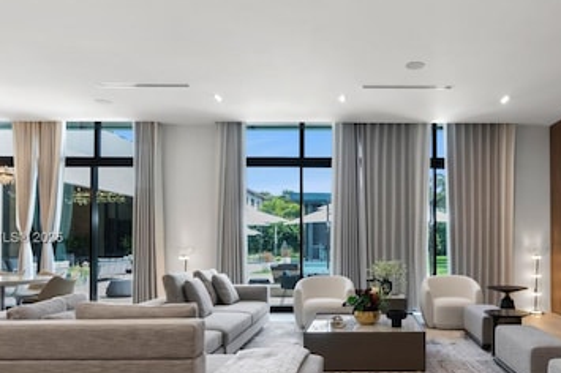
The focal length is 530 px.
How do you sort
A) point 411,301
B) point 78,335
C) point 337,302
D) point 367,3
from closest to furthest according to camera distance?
point 78,335 < point 367,3 < point 337,302 < point 411,301

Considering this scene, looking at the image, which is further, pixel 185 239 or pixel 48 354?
pixel 185 239

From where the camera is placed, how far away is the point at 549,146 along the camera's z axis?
8.51 meters

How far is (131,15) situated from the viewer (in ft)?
16.4

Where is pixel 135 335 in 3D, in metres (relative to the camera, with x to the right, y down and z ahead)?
(-0.75, 0.79, 2.90)

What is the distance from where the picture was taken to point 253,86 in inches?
275

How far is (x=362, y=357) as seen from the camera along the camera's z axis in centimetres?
471

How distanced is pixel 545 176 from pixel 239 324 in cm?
592

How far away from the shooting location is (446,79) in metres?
6.27

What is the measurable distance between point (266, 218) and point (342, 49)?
427cm

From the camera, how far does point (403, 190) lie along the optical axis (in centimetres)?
858

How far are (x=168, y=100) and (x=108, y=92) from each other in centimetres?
74

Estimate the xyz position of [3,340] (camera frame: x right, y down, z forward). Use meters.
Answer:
(-1.42, 0.81, 2.98)

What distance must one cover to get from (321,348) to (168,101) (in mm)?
4520

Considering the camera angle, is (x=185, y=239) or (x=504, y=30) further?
(x=185, y=239)

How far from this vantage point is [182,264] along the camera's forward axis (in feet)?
29.9

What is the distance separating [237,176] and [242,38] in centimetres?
383

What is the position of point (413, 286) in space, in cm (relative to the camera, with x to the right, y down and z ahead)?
(217, 164, 840)

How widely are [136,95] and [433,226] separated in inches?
195

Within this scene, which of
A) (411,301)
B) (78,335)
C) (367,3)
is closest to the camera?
(78,335)

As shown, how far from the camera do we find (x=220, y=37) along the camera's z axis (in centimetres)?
538

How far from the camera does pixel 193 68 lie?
6385 millimetres

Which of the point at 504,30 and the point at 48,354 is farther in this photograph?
the point at 504,30
